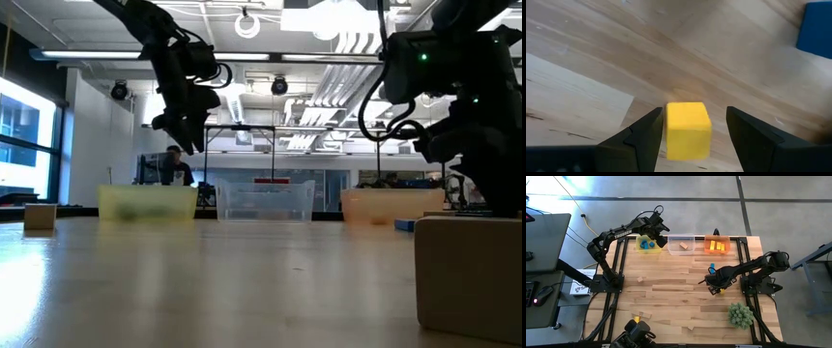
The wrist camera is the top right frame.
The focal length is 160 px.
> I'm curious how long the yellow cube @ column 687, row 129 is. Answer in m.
It's 0.042 m long.
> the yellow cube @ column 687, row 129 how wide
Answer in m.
Best guess: 0.028 m.
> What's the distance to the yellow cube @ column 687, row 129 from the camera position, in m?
The depth is 0.096 m.
